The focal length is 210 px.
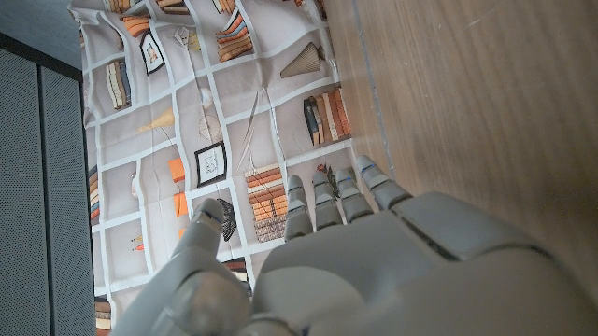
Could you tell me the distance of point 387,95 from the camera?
248 mm

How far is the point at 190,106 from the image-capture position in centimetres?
62.5

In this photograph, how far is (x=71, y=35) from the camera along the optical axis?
1132 mm

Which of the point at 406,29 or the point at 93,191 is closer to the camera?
the point at 406,29

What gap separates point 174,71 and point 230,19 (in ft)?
0.77

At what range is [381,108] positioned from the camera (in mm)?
276

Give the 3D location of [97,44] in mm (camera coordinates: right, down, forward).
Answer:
(-707, -427, 747)

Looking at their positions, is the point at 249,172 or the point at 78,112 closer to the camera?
the point at 249,172

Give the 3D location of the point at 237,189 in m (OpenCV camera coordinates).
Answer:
(-0.160, 0.040, 0.586)

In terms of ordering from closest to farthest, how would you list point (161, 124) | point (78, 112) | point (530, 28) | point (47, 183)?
point (530, 28), point (161, 124), point (47, 183), point (78, 112)

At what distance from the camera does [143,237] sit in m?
0.62

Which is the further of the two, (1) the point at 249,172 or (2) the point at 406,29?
(1) the point at 249,172

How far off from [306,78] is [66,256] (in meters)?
1.46

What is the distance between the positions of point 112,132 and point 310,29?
705mm

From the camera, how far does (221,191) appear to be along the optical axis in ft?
1.95

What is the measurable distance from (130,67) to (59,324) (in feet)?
3.85

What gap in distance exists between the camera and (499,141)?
4.21 inches

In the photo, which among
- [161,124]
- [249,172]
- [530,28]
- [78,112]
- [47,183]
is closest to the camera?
[530,28]

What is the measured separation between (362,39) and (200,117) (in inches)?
19.51

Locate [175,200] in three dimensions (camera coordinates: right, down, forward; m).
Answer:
(-0.355, 0.073, 0.618)

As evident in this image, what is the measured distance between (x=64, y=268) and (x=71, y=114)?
0.81 metres

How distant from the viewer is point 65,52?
122.2 centimetres

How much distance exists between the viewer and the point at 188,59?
2.074ft
